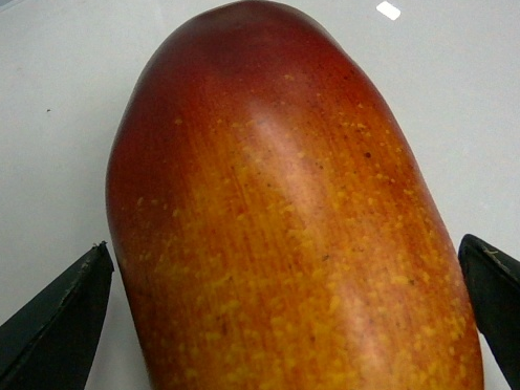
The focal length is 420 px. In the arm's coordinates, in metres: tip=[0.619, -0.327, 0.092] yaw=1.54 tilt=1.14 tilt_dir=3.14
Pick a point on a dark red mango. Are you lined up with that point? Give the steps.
Dark red mango: at (276, 219)
Spot straight below the gripper: (280, 250)
Gap right in the image ~ -0.001 m
Gap up in the image ~ -0.010 m (measured in the arm's xy plane; from this camera angle, the point appears above the landing spot)
Image right, in the arm's axes = (cos(yaw), sin(yaw)) = (cos(1.54), sin(1.54)) = (0.031, 1.000)
Image up, in the arm's axes = (-sin(yaw), cos(yaw)) = (-1.000, 0.031)
Move = gap right * image right + gap up * image up = -0.001 * (0.031, 1.000) + (-0.010) * (-1.000, 0.031) = (0.010, -0.001) m
New position = tip + move = (0.619, -0.327) + (0.010, -0.001) = (0.629, -0.328) m
Length of the move = sqrt(0.010**2 + (-0.001)**2) = 0.010 m
Lined up (within 0.02 m)? 0.010 < 0.02, so yes
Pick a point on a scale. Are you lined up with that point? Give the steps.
Scale: at (4, 103)
Spot straight below the gripper: (280, 250)
Gap right in the image ~ -0.098 m
Gap up in the image ~ 0.069 m
Image right, in the arm's axes = (cos(yaw), sin(yaw)) = (cos(1.54), sin(1.54)) = (0.031, 1.000)
Image up, in the arm's axes = (-sin(yaw), cos(yaw)) = (-1.000, 0.031)
Move = gap right * image right + gap up * image up = -0.098 * (0.031, 1.000) + 0.069 * (-1.000, 0.031) = (-0.072, -0.096) m
New position = tip + move = (0.619, -0.327) + (-0.072, -0.096) = (0.547, -0.423) m
Length of the move = sqrt((-0.072)**2 + (-0.096)**2) = 0.120 m
Lined up (within 0.02 m)? 0.120 >= 0.02, so no
